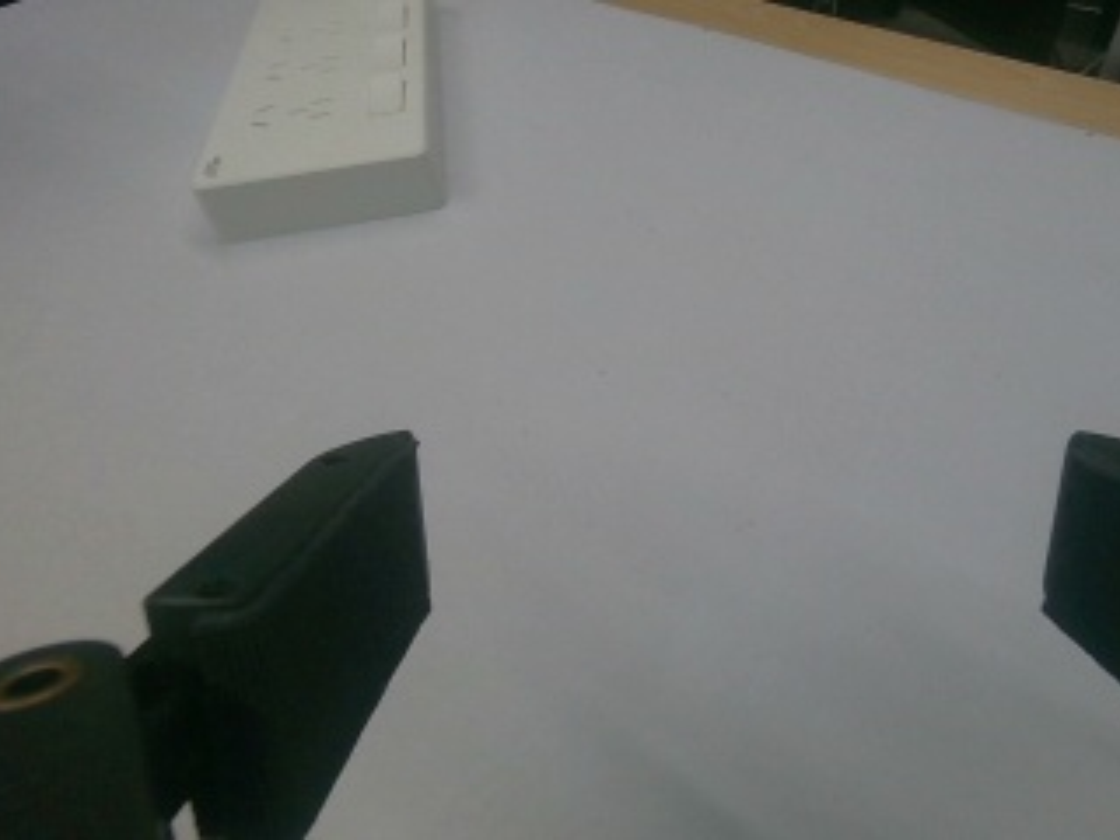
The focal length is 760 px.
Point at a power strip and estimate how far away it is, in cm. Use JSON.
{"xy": [323, 159], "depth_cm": 28.0}
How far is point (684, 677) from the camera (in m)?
0.164
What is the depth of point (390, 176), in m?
0.281
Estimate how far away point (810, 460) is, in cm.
20.3
